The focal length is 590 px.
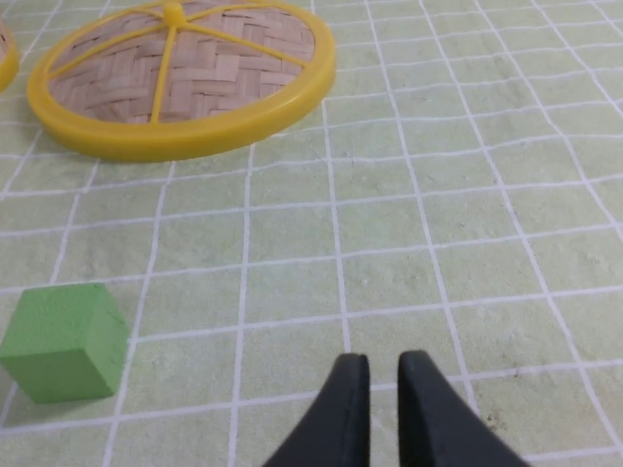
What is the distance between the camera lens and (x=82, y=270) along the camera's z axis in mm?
317

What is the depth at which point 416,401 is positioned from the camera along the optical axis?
0.302 ft

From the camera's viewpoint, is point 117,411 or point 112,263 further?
point 112,263

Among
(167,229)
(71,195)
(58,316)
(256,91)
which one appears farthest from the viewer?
(256,91)

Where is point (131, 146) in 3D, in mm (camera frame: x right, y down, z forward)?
(-112, -54, 381)

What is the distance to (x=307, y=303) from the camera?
284 millimetres

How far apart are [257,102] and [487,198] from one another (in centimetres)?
16.4

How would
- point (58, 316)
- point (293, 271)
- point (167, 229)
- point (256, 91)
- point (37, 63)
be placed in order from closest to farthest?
1. point (58, 316)
2. point (293, 271)
3. point (167, 229)
4. point (256, 91)
5. point (37, 63)

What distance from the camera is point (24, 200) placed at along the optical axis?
36.7 centimetres

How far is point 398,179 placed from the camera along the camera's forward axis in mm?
347

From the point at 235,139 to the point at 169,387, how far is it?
18.0 centimetres

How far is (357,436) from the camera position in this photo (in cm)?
8.5

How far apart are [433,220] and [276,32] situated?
21.7cm

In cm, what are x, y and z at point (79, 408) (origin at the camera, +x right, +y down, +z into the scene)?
(-9.6, 7.3, 25.4)

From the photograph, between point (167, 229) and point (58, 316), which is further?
point (167, 229)

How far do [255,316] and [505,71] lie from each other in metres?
0.277

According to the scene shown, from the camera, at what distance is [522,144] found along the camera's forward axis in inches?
14.21

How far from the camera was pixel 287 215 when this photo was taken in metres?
0.332

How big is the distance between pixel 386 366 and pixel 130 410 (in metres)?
0.108

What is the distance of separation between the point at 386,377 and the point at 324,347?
0.032m

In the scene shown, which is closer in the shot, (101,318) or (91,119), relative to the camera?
(101,318)

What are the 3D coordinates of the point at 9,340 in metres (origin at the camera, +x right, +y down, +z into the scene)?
(-0.117, 0.042, 0.240)

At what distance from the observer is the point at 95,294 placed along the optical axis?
254mm
